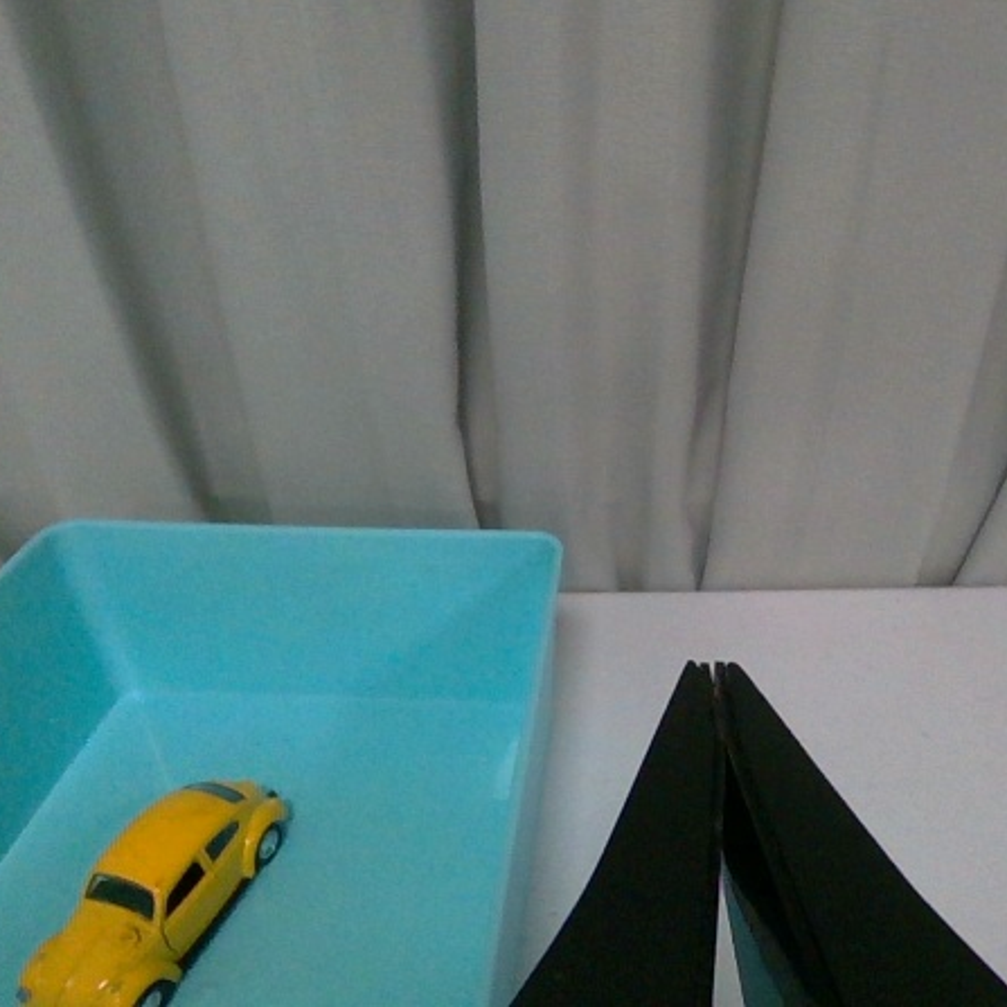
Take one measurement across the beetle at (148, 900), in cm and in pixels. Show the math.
True span ≈ 4.7 cm
Opposite edges: (96, 863), (201, 937)
Apparent span = √((201 − 96)² + (937 − 863)²) = 128 px
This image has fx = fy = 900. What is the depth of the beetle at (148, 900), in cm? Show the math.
Distance from the camera = focal length × true span ÷ apparent span = 900 × 4.7 ÷ 128 = 33.0 cm
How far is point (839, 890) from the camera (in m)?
0.066
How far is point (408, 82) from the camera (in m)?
0.363
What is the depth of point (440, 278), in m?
0.407
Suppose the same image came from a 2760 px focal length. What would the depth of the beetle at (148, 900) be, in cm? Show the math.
Distance from the camera = focal length × true span ÷ apparent span = 2760 × 4.7 ÷ 128 = 101.3 cm
